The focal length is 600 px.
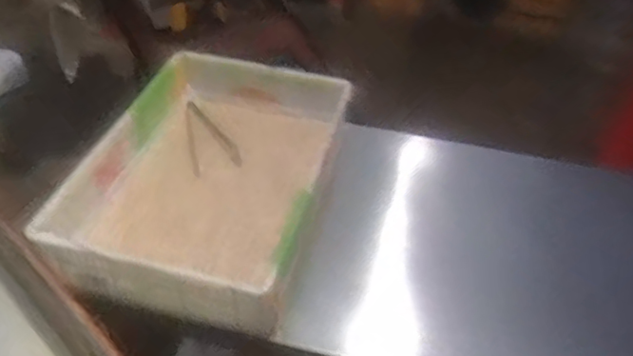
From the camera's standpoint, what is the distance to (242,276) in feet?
3.408

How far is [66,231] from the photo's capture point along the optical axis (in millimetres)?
1062

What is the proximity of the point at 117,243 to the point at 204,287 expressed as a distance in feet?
0.744

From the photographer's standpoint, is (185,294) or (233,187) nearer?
(185,294)

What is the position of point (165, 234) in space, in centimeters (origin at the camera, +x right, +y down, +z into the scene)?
(-27.8, 10.4, 110.5)

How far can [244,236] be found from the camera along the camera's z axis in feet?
3.677

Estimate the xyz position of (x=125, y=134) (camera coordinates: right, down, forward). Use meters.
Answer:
(-0.387, -0.088, 1.215)

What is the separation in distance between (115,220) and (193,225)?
0.143m

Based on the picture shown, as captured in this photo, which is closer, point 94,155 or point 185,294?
point 185,294

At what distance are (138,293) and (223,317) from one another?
14.7 cm

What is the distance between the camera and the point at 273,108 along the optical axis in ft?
4.719

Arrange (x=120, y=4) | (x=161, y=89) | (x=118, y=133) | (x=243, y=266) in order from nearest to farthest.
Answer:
(x=243, y=266) → (x=118, y=133) → (x=161, y=89) → (x=120, y=4)

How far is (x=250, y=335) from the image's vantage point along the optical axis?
99.5 centimetres

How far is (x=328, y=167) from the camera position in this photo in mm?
1163

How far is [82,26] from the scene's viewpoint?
2032 millimetres

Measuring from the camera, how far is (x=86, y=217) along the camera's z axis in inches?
43.32

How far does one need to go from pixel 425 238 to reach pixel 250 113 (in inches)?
19.46

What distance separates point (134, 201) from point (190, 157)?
0.162 meters

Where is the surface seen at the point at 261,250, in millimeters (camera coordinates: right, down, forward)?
(-99, 132, 1083)

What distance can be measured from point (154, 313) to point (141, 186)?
0.910 feet

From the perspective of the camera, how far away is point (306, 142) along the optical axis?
1382 millimetres

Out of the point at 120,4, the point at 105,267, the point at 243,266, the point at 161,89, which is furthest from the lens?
the point at 120,4

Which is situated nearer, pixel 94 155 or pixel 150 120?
pixel 94 155
